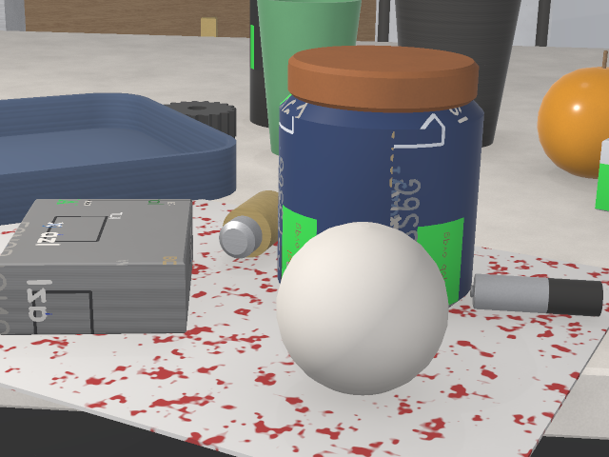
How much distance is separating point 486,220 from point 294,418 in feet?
0.800

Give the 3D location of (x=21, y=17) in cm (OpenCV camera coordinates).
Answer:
(-51.1, -38.0, 186.3)

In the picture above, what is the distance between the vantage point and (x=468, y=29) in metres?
0.662

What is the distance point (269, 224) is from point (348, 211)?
0.086 metres

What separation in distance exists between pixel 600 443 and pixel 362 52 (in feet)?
5.000

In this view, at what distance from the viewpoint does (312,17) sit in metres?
0.624

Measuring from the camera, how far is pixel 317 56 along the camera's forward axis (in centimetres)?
40.5

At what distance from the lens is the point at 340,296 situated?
315 millimetres

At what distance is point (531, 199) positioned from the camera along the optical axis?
581 millimetres

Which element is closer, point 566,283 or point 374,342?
point 374,342

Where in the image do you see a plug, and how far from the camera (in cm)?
[251,227], 45.7 cm

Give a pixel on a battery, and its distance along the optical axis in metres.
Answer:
(537,294), 0.408 metres

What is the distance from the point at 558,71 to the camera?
1025mm

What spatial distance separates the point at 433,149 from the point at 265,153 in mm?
303

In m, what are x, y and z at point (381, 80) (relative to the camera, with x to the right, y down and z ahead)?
(0.028, -0.053, 0.372)

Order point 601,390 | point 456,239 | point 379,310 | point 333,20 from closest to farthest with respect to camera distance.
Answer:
1. point 379,310
2. point 601,390
3. point 456,239
4. point 333,20

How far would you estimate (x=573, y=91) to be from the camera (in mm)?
600

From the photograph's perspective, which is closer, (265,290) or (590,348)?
(590,348)

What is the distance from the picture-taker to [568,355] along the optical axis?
0.377m
